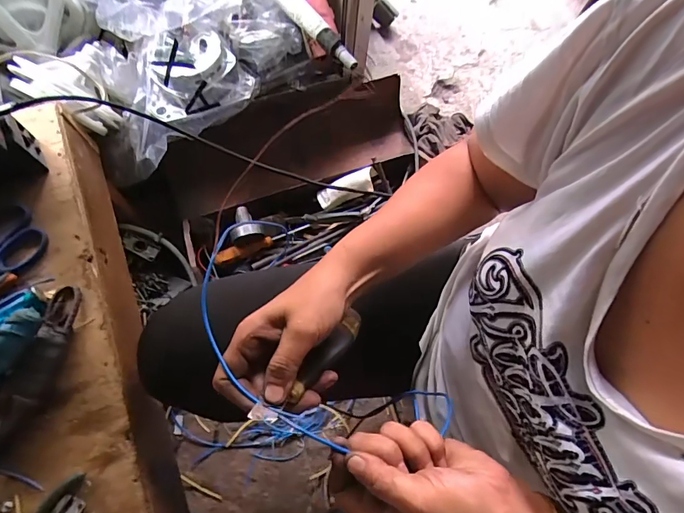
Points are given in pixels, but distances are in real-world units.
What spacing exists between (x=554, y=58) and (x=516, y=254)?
12.0cm

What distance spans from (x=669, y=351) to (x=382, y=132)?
2.200 feet

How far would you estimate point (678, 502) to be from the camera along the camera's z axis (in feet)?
0.63

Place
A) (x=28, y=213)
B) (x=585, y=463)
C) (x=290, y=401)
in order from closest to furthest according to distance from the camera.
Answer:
(x=585, y=463), (x=290, y=401), (x=28, y=213)

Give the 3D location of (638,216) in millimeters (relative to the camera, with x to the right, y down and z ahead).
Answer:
(150, -20, 210)

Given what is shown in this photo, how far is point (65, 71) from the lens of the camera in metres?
0.56

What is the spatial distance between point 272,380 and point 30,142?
428 millimetres

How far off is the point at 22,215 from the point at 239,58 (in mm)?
399

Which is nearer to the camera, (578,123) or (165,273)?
(578,123)

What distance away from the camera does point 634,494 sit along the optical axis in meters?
0.21

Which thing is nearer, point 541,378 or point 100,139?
point 541,378

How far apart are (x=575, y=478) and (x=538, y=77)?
24.1 cm

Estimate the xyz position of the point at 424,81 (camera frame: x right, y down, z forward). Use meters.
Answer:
(0.208, -0.443, 1.044)

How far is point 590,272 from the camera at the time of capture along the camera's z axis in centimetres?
23.2

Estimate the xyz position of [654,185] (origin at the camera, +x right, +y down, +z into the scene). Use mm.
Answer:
(153, -35, 203)

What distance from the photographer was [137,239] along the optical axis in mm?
706

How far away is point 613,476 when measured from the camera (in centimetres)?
23.0

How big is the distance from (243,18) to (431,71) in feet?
1.91

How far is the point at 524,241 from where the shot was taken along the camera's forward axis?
27.1cm

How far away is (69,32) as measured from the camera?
0.67 m

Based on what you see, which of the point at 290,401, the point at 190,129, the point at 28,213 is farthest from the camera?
the point at 190,129

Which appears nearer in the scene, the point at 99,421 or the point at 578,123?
the point at 578,123

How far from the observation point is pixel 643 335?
22.2cm
